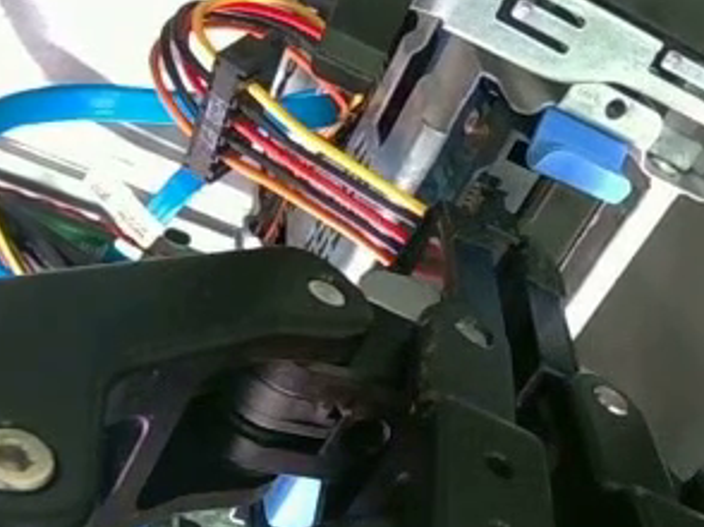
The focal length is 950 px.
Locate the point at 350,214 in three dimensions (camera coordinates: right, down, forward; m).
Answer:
(0.000, -0.008, 0.157)

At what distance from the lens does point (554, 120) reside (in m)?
0.149

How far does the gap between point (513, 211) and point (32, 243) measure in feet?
0.491

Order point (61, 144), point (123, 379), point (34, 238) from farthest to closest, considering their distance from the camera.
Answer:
point (61, 144), point (34, 238), point (123, 379)

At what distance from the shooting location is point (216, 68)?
0.500 feet

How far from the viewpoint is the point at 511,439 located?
0.095m

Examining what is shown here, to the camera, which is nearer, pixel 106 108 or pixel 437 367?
pixel 437 367

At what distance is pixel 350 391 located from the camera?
0.110 meters

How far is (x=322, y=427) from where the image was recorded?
0.113m

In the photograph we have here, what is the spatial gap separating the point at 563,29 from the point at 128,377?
78 mm

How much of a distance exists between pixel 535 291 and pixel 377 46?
42mm

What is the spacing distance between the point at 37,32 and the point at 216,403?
0.221 metres

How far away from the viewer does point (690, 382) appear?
211 millimetres

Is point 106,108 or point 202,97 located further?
point 106,108

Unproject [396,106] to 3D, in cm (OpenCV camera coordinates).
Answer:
(0.9, -3.1, 19.4)

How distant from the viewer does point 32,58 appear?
0.301 m

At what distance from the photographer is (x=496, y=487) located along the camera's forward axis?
86 mm

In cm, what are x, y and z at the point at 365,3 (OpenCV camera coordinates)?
(0.2, -3.4, 12.7)

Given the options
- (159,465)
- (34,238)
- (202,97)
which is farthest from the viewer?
(34,238)

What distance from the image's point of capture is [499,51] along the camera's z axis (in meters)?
0.132

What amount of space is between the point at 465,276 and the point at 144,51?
0.653ft

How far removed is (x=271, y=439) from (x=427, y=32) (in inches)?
4.31

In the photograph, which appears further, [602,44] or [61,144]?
[61,144]
